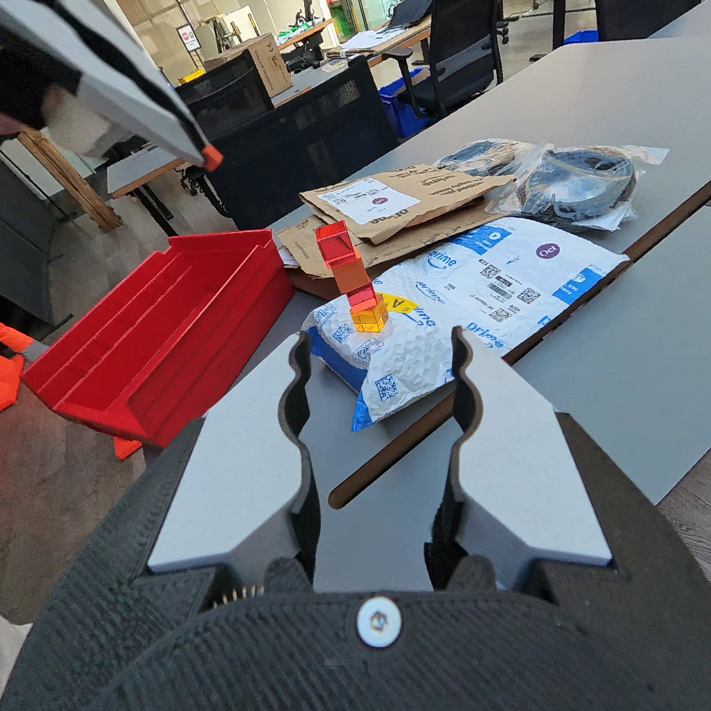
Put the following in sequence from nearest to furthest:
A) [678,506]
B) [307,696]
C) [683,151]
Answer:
[307,696]
[683,151]
[678,506]

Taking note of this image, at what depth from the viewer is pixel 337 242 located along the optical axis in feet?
0.938

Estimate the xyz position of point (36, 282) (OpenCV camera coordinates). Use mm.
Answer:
(-2810, -641, 3582)

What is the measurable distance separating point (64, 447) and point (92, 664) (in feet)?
8.258

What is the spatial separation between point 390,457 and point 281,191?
0.775 meters

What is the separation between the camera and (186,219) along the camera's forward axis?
3.803 metres

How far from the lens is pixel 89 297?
130.60 inches

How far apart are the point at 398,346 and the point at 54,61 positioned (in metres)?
0.259

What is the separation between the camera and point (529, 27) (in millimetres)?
4137

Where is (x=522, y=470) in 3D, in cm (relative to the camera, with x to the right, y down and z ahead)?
(3.5, 2.4, 7.4)

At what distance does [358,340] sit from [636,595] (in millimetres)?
293

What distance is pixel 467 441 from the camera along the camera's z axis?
3.20 inches

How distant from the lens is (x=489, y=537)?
65 mm

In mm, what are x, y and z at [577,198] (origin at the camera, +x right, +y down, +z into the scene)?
(275, -193, 441)

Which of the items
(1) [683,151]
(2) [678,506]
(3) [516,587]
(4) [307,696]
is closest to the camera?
(4) [307,696]

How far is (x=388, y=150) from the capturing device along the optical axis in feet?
3.077

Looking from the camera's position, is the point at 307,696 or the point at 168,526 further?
the point at 168,526

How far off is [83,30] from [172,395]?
29.8 cm

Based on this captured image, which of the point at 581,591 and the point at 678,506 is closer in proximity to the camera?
the point at 581,591

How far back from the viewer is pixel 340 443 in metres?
0.375

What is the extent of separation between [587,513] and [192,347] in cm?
42.7

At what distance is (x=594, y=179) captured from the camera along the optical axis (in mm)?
449

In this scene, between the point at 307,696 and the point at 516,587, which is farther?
the point at 516,587
